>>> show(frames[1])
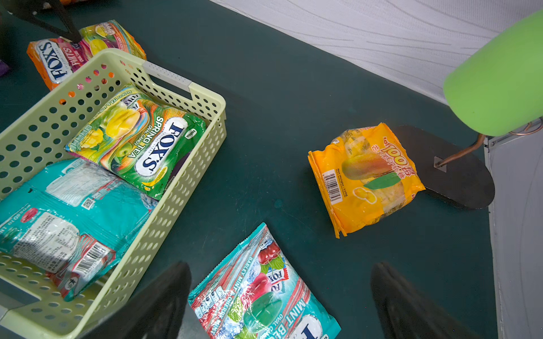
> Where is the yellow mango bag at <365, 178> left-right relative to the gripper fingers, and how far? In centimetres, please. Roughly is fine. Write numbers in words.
Fourteen centimetres right.
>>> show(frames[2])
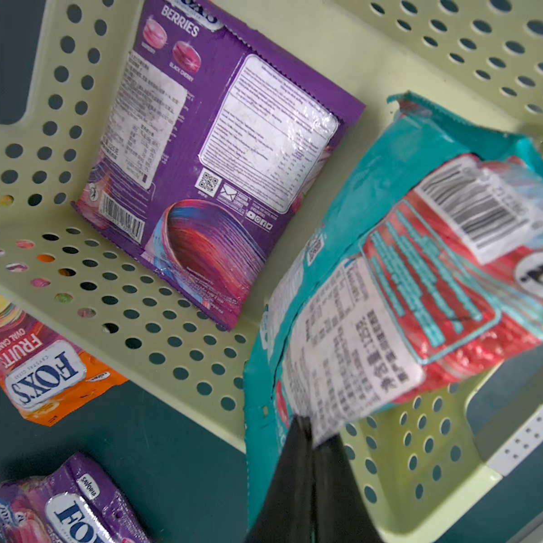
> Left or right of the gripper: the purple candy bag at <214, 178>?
Left.
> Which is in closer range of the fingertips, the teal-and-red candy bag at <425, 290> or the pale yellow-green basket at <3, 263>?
The teal-and-red candy bag.
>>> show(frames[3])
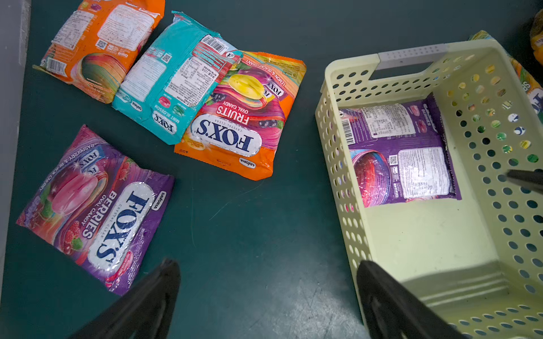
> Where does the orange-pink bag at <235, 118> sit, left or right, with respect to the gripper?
Left.
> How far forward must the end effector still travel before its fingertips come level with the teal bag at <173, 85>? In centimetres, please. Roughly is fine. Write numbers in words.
Twenty-one centimetres.
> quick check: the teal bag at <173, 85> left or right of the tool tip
Left.
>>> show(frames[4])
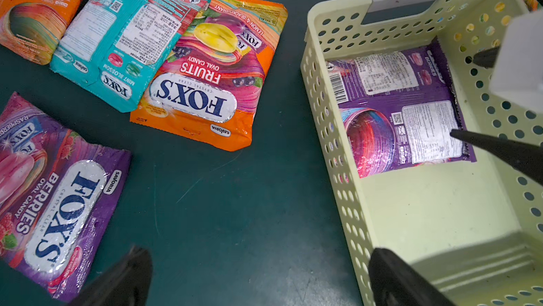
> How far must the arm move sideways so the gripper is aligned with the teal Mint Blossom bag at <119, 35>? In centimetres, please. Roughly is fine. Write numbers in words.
Fifteen centimetres left.
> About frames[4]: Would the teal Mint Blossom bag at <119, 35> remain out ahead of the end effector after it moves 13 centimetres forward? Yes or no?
Yes.
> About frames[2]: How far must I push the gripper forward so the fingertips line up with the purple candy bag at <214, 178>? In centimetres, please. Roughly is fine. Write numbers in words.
Twelve centimetres.
